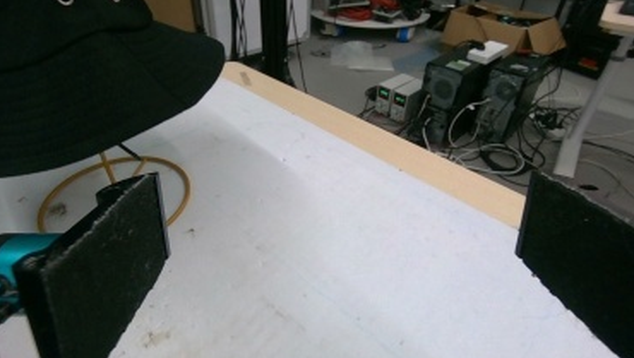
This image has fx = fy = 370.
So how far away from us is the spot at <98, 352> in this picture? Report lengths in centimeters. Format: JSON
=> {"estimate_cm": 6.2}
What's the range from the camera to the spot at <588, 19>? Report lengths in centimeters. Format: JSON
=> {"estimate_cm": 234.5}
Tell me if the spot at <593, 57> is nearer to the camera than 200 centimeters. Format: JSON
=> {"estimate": false}
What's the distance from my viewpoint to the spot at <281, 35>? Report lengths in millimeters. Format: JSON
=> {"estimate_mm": 1498}
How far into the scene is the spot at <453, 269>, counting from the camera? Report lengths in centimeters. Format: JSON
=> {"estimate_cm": 35.8}
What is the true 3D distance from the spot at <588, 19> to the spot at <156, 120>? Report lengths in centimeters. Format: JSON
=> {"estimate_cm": 293.0}
